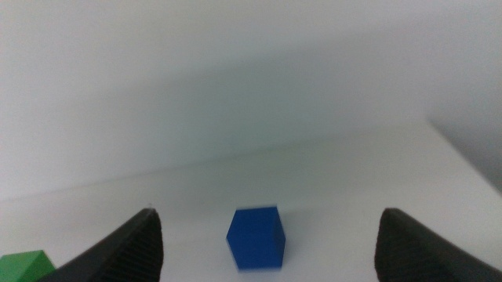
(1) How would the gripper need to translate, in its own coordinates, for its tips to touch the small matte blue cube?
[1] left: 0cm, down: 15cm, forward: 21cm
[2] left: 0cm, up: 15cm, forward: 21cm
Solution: [1]
